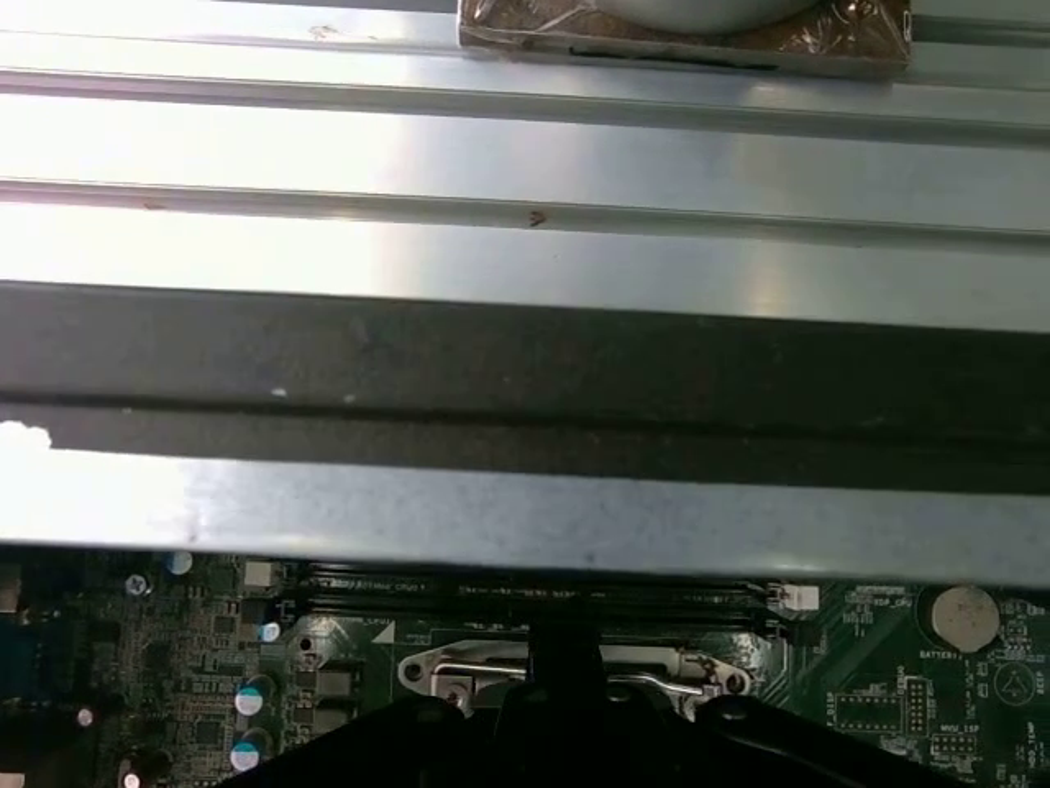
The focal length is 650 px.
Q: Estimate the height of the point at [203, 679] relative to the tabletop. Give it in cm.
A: Its height is 3.1 centimeters.
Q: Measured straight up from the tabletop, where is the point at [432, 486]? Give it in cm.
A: Its height is 17.9 centimeters.
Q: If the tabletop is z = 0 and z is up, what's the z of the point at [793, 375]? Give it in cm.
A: It's 18.0 centimeters up.
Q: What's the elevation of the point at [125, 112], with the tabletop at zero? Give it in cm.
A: It's 0.0 centimeters up.
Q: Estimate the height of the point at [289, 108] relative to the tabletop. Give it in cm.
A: It's 0.0 centimeters up.
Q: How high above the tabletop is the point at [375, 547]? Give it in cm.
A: It's 17.9 centimeters up.
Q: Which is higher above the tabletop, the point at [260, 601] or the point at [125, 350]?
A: It's the point at [125, 350].
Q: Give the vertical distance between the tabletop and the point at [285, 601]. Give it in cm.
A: Its height is 4.0 centimeters.
